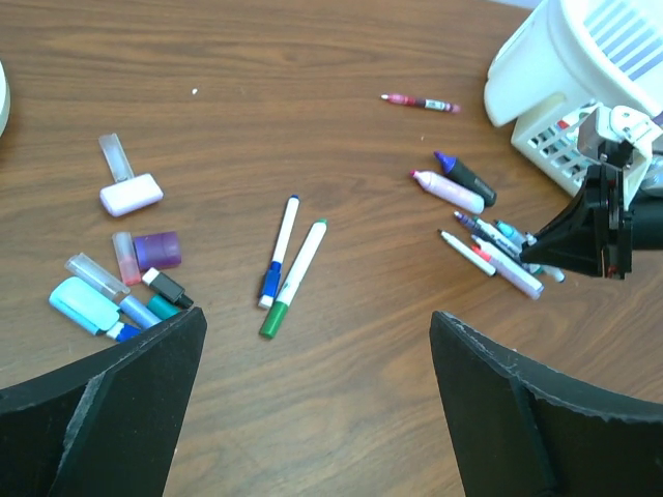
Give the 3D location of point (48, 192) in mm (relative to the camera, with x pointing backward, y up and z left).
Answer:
(-298, 45, 216)

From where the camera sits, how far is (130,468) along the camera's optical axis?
9.4cm

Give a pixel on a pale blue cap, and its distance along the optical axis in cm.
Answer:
(85, 308), 26.9 cm

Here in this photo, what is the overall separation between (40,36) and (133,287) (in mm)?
231

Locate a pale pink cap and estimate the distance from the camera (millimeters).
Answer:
(132, 194), 307 millimeters

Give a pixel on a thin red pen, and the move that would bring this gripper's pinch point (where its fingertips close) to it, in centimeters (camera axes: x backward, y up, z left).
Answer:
(420, 101), offset (-36.0, 21.4, -11.2)

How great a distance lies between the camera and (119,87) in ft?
1.15

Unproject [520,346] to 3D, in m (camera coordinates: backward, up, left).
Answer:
(-0.451, -0.106, -0.205)

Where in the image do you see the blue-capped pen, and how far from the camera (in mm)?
(278, 254), 354 mm

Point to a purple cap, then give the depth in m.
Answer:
(157, 250), 0.304 m

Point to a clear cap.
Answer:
[114, 155]

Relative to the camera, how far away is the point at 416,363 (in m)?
0.39

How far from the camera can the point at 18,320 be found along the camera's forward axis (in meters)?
0.27

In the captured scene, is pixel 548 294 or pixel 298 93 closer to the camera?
pixel 298 93

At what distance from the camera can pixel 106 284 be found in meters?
0.29

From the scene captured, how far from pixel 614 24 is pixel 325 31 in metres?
0.49

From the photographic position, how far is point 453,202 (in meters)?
0.47

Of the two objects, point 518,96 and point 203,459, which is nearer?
point 203,459

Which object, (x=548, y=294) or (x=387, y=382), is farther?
(x=548, y=294)

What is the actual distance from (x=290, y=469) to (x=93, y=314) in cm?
18.2

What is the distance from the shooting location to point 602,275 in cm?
39.2

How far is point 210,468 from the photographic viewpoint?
284mm

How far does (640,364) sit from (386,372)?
0.40 meters
